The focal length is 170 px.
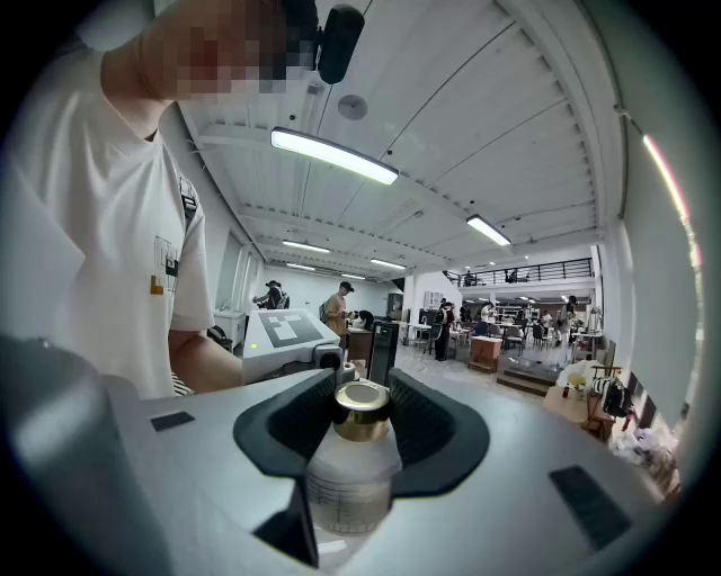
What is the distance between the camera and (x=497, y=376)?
274.3 cm

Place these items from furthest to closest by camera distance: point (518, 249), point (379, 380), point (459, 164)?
1. point (518, 249)
2. point (379, 380)
3. point (459, 164)

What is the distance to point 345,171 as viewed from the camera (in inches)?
75.80

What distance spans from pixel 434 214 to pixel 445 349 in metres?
3.48

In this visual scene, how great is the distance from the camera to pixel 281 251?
16.064 feet

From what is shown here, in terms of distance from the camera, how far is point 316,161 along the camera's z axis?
69.41 inches

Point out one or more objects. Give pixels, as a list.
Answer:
- gold cap (362,408)

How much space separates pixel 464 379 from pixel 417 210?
3.36m

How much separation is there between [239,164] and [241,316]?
2.94m

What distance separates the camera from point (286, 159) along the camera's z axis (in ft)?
5.64

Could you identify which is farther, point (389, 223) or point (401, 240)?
point (401, 240)

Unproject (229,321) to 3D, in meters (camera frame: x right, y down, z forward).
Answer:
(-2.545, 0.656, 2.691)

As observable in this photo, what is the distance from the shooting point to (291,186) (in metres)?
2.28

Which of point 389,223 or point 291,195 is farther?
point 389,223

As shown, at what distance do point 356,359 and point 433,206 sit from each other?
121.64 inches

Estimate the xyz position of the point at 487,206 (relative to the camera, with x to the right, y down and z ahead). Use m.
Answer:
(1.875, -1.222, 2.109)

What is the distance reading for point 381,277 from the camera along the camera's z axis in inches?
218.41

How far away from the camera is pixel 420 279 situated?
210.81 inches
